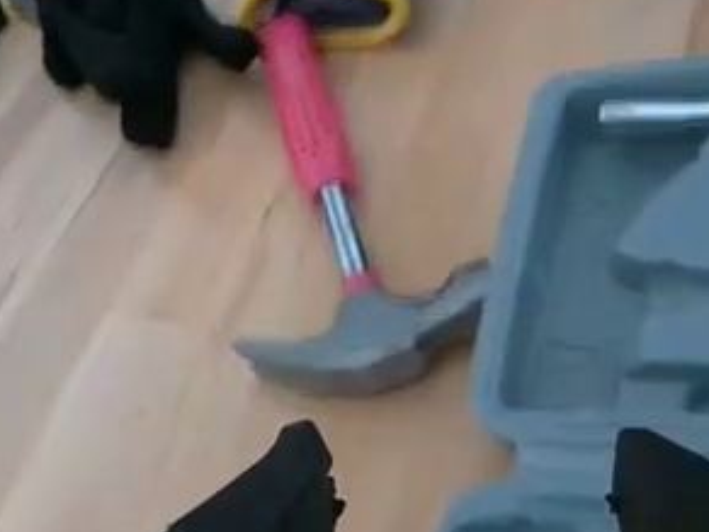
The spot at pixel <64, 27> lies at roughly 339 mm from the camera.
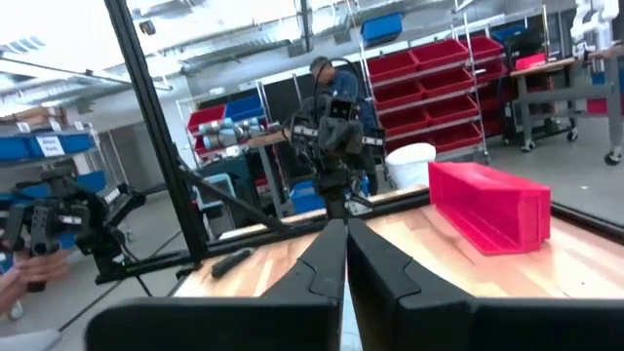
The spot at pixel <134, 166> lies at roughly 3997 mm from the camera.
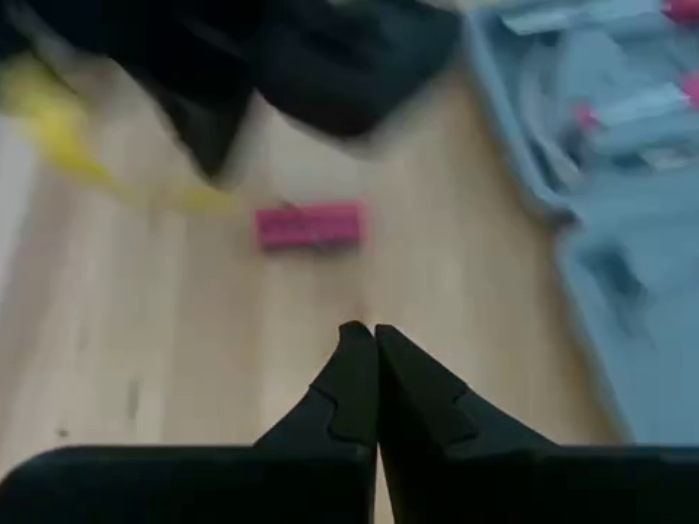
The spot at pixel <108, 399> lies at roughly 197 mm from the camera.
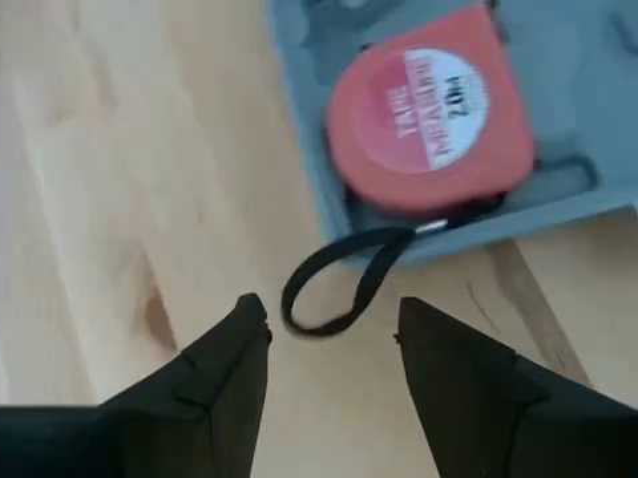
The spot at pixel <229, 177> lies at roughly 178 mm from the camera.
